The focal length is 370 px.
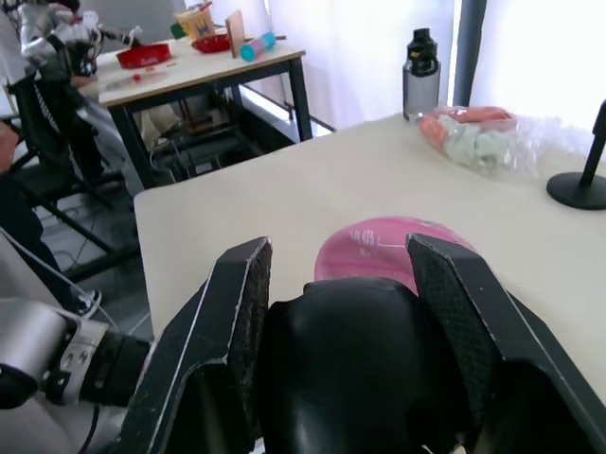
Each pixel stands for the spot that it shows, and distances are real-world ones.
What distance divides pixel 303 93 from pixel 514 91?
2.783 ft

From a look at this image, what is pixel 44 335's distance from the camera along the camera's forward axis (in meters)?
0.30

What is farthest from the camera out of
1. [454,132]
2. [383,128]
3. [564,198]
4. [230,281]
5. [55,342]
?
[383,128]

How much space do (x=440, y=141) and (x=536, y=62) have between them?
0.31 metres

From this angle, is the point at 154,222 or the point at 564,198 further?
the point at 154,222

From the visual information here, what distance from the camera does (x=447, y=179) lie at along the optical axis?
651 millimetres

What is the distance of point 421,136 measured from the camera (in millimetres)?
799

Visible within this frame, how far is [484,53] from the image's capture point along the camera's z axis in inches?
35.07

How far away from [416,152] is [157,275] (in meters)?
0.53

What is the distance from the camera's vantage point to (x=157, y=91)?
1261 millimetres

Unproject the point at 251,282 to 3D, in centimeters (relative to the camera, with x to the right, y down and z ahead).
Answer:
(-1.0, 1.2, 7.4)

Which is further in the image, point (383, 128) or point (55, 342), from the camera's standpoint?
point (383, 128)

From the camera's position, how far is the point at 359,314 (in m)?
0.07

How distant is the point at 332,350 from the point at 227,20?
157.7 centimetres

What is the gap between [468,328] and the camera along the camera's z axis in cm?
6.3

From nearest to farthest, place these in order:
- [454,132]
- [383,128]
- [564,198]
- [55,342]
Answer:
[55,342]
[564,198]
[454,132]
[383,128]

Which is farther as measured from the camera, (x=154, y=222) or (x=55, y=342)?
(x=154, y=222)

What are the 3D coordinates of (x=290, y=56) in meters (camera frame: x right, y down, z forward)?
(-0.049, -0.622, 1.374)

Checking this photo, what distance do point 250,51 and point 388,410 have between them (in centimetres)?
147.6

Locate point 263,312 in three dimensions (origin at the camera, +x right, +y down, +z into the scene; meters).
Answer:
(-0.009, 0.020, 0.082)

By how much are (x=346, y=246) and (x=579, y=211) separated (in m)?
0.40

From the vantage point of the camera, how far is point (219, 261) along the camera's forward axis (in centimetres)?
7.6

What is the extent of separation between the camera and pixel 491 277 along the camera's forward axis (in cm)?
6.7
